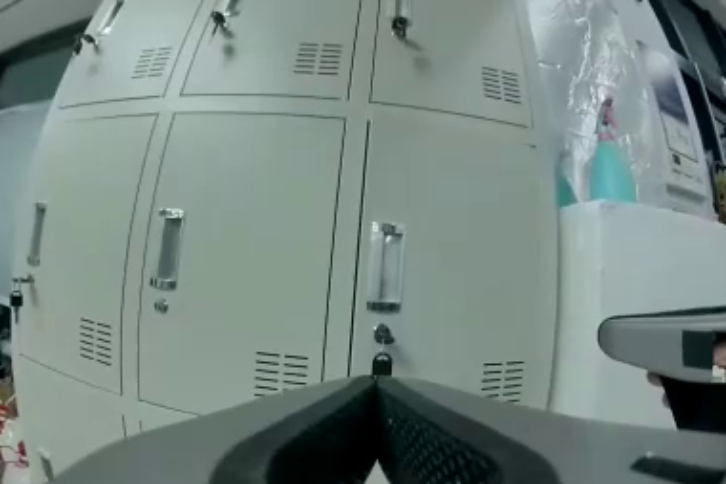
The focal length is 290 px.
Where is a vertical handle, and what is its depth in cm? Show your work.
Location: (386, 263)
Edges: (384, 312), (387, 223)
Span in pixels = sqrt((387 - 384)**2 + (312 - 223)**2) = 89 px
Real span ~ 10.9 cm
Distance = focal length * real span / span in pixels = 290 * 10.9 / 89 = 35.5 cm
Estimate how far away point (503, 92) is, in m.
0.405
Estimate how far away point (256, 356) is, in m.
0.321
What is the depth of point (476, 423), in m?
0.070
